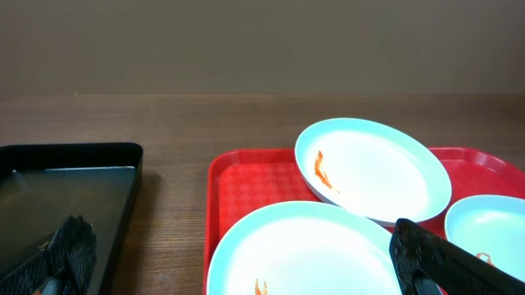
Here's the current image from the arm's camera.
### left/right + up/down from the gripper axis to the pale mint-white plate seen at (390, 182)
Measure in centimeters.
Right: 19 centimeters and down: 15 centimeters.

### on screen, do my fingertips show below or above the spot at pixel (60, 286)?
Above.

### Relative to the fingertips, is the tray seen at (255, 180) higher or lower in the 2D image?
Higher.

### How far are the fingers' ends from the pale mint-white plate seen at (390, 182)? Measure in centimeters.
34 centimeters.

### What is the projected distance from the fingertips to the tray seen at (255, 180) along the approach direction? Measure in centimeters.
24 centimeters.

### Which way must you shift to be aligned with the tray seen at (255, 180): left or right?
Right.

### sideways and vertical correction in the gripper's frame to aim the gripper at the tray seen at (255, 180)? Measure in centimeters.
Right: 2 centimeters and down: 15 centimeters.

